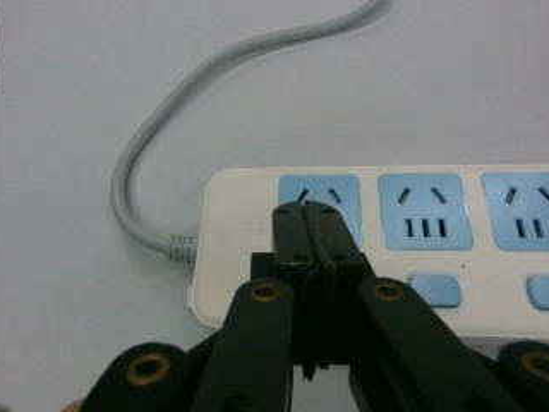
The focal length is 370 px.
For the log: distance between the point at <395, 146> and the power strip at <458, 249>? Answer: Approx. 3.0 in
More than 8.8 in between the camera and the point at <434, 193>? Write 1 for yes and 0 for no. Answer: 0
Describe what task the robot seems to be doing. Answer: The gripper seems to be reaching toward a power strip, perhaps to press a switch or work with a socket.
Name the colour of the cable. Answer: The cable is grey.
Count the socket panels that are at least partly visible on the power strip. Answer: There are three socket panels visible.
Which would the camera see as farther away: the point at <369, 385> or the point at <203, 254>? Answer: The point at <203, 254>
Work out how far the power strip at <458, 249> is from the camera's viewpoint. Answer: Approx. 5.6 in
